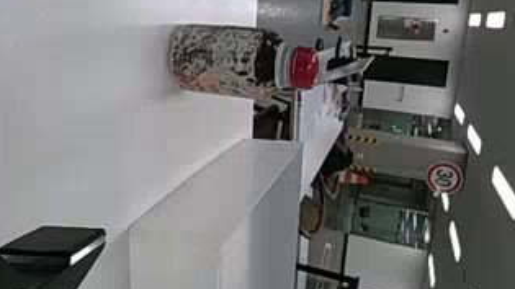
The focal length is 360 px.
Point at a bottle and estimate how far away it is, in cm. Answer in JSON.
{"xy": [231, 61], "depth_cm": 29.7}
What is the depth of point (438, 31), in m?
10.23
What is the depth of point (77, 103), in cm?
23.9
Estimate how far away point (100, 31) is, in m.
0.25
